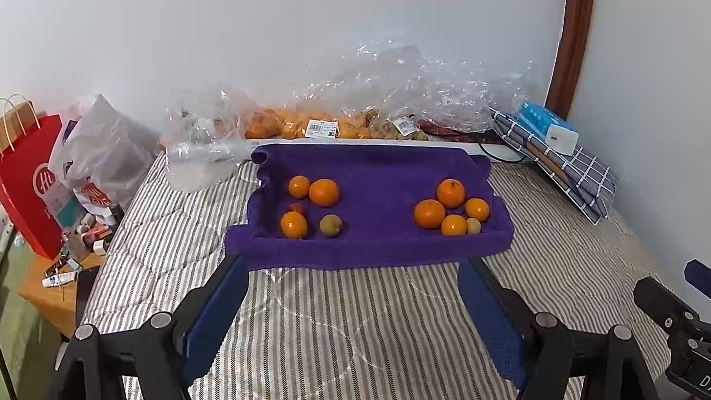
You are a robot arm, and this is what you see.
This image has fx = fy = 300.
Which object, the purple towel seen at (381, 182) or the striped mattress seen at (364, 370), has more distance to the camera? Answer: The purple towel, I'd say.
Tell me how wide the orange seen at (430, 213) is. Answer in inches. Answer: About 1.6 inches, judging by the image.
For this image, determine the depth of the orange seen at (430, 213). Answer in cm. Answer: It's roughly 37.7 centimeters from the lens.
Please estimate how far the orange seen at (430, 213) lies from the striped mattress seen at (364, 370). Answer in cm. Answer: They're about 21.2 centimeters apart.
